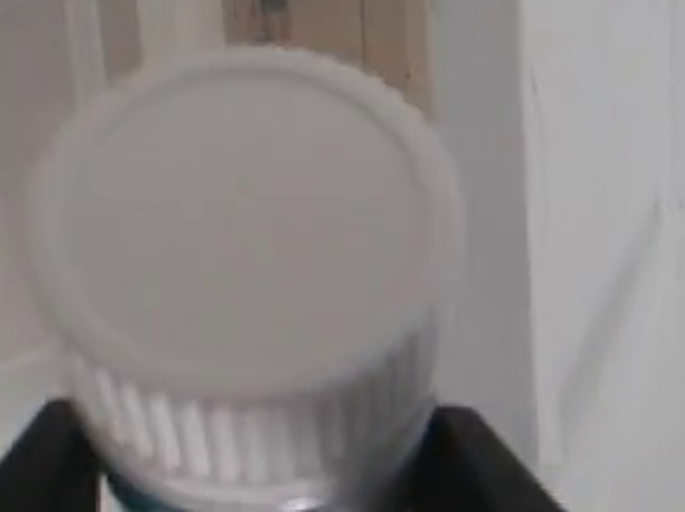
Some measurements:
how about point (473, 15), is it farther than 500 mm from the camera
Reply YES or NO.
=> NO.
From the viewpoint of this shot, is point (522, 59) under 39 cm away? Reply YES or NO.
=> YES.
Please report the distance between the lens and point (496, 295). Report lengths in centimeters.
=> 21.2 cm.
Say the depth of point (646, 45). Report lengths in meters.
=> 0.360 m.
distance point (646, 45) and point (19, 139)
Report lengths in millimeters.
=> 196 mm.
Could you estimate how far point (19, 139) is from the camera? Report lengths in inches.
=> 10.6 in.
